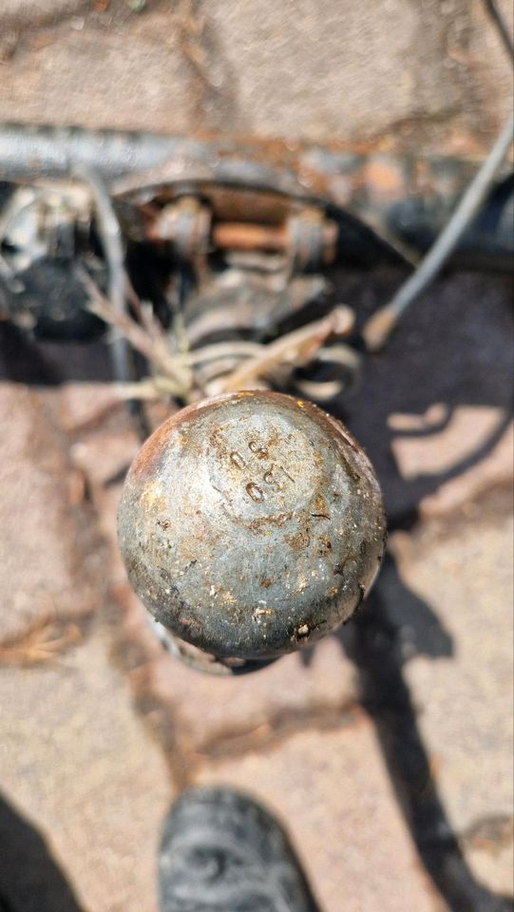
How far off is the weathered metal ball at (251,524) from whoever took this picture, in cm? 19 cm
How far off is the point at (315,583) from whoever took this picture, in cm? 20 cm
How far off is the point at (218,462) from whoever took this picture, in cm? 20 cm
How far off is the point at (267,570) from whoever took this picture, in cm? 19 cm
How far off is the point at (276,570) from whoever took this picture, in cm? 20 cm
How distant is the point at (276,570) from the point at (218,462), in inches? 1 in
